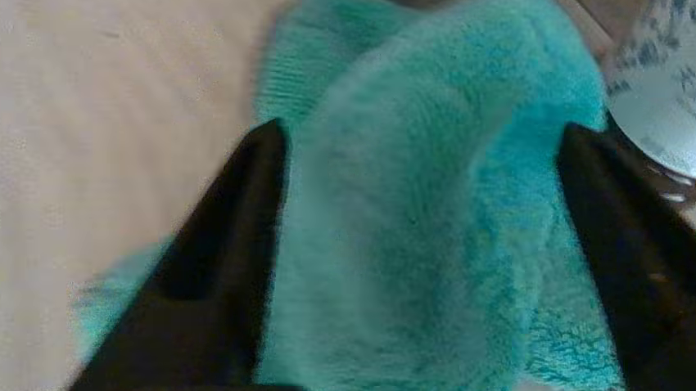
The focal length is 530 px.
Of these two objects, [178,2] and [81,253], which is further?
[178,2]

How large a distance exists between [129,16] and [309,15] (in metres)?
0.078

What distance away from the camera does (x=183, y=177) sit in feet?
0.628

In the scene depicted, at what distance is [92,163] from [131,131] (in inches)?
0.69

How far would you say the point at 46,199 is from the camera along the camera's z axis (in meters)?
0.182

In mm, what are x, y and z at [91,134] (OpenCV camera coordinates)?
(-93, -22, 195)

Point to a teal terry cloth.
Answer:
[413, 190]

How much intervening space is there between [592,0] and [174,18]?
189 mm

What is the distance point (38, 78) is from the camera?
7.97 inches

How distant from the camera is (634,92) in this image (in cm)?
14.6

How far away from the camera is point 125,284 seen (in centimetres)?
16.8

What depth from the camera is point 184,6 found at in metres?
0.226

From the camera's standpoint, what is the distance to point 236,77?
0.214 m

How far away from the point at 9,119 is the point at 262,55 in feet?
0.311

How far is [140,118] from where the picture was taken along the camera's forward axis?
0.656ft

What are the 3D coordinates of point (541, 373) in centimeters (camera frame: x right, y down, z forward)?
(5.8, 5.3, 15.7)

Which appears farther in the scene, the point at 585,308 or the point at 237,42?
the point at 237,42
